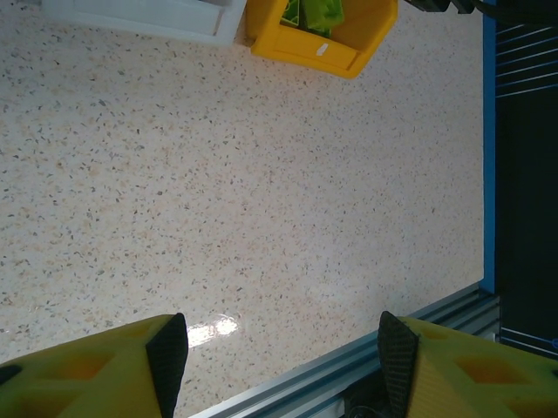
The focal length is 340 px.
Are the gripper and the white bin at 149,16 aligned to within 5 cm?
No
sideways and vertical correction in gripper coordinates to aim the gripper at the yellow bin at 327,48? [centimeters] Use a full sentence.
In the tool frame, pointing the fingers straight at the yellow bin at 327,48 calls for a shift of 4 cm to the right and 6 cm up.
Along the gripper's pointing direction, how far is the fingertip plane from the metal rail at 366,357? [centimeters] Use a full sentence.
In the pointing direction, the distance still to close between the jaws and the metal rail at 366,357 is 23 cm.
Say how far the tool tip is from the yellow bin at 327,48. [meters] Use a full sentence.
The distance separating the yellow bin at 327,48 from the fingertips is 0.28 m.
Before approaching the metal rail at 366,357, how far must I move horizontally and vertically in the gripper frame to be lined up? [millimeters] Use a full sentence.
The in-plane displacement from the gripper axis to the metal rail at 366,357 amounts to 104 mm to the right and 284 mm down.
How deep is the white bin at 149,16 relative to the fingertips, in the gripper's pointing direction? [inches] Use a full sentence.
Only counting the approach direction, the white bin at 149,16 is forward of the fingertip plane by 7 in.
